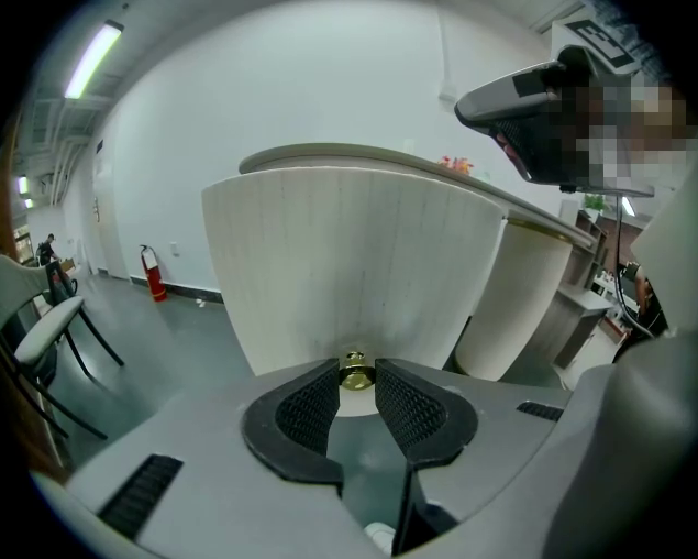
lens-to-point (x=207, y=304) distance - 1.02 metres
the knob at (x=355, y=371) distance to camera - 0.10 metres
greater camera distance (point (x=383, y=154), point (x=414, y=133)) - Point (x=414, y=133)
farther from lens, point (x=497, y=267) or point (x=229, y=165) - Point (x=229, y=165)
